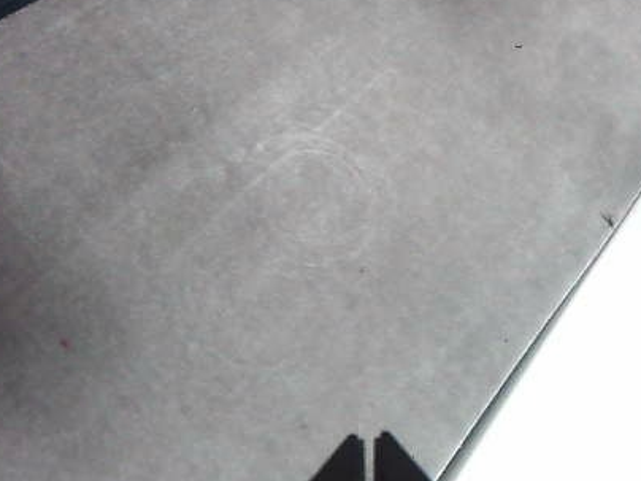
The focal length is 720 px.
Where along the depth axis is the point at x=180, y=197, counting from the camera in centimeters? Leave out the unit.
29.9
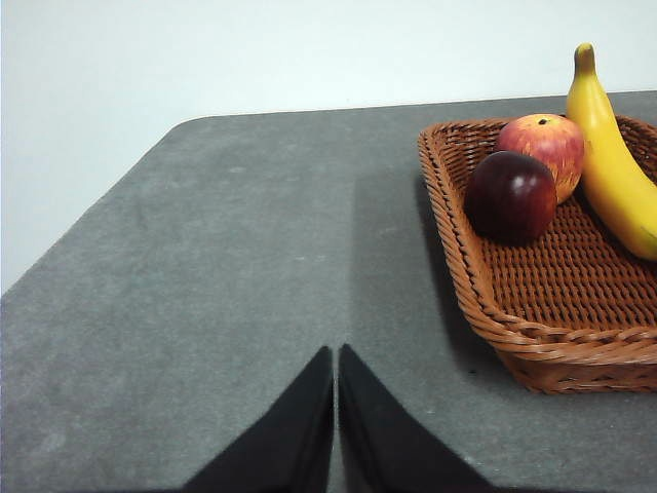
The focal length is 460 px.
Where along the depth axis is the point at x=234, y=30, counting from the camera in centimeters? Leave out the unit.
65.1
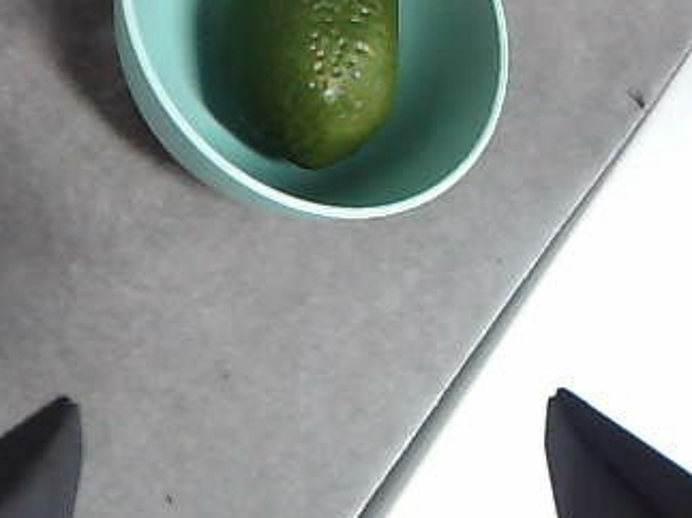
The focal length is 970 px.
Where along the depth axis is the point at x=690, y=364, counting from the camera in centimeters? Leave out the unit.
38.0
